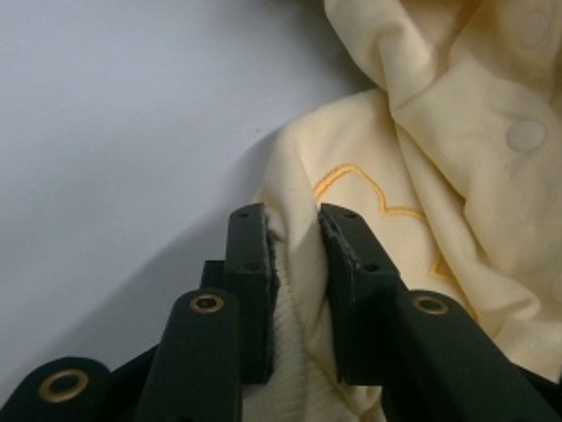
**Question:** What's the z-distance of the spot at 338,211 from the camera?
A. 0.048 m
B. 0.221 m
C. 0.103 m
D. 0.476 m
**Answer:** C.

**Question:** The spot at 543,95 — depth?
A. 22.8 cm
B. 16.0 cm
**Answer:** B.

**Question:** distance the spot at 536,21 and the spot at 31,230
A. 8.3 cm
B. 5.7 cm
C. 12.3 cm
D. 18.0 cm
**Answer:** D.

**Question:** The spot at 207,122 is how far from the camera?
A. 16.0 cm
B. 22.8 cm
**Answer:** A.

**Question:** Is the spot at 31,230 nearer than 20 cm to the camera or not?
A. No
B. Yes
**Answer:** B.

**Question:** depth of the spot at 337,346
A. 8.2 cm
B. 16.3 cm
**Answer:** A.

